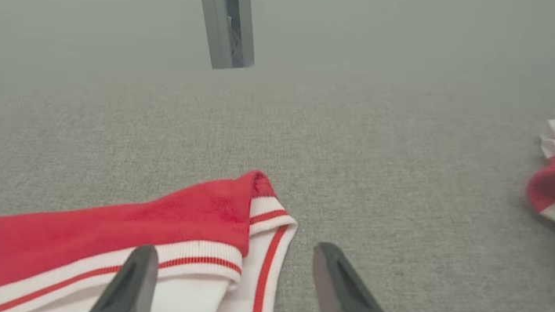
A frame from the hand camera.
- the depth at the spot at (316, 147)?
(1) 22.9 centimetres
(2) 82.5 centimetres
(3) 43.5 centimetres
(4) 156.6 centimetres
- (1)
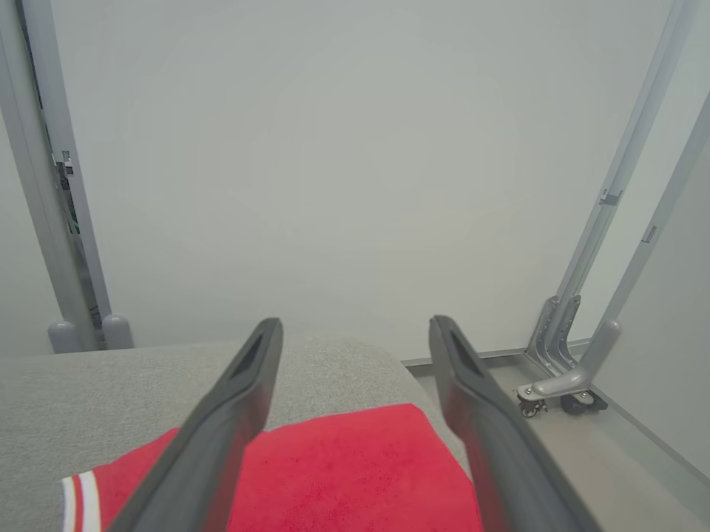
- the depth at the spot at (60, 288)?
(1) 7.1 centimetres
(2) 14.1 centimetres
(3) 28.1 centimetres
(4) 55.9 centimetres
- (4)
